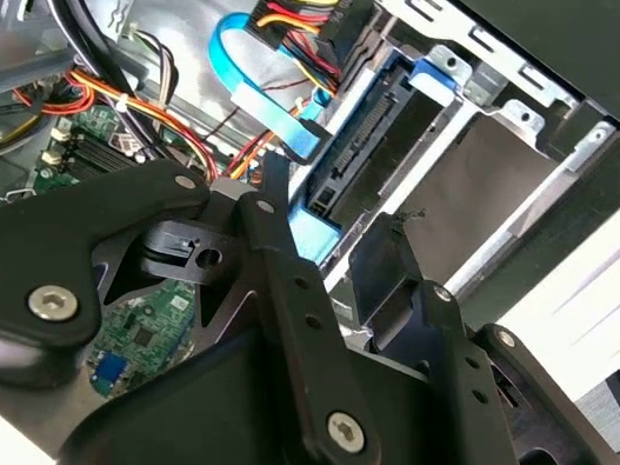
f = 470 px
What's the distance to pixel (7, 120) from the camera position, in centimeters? 32.8 centimeters
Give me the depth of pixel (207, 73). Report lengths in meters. 0.332 meters
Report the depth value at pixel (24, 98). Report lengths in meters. 0.279 meters
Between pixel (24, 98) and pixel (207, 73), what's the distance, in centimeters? 12.1 centimeters
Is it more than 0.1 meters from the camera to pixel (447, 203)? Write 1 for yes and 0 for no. 1
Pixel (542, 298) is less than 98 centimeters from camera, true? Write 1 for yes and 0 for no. 1
